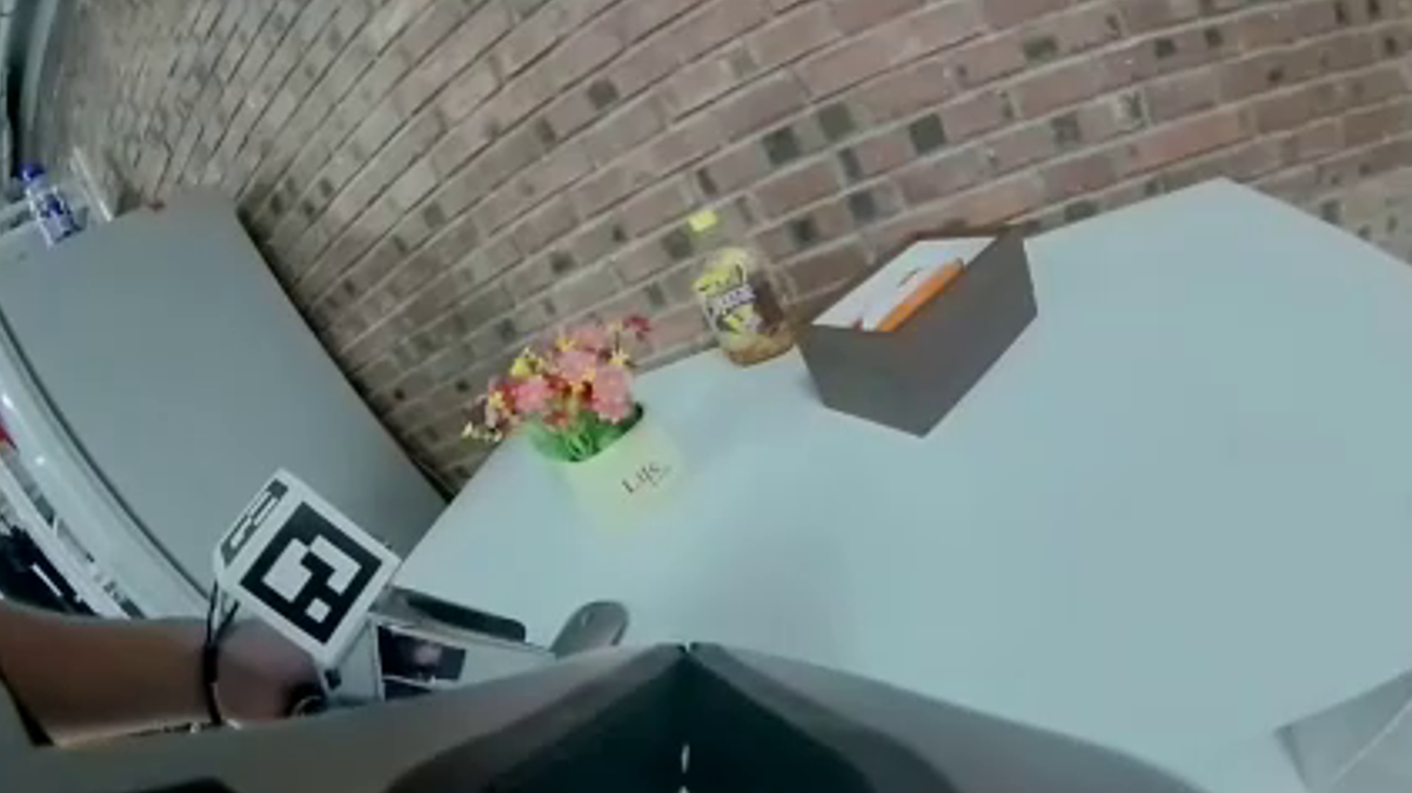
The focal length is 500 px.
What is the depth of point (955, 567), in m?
0.282
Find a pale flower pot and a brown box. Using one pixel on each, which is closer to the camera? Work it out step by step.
Pale flower pot: pixel (624, 480), depth ≈ 47.7 cm
Brown box: pixel (898, 379), depth ≈ 37.0 cm
Comparison: 37.0 < 47.7
Closer to the camera: brown box
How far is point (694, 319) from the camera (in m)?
0.778
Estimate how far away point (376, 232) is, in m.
0.808
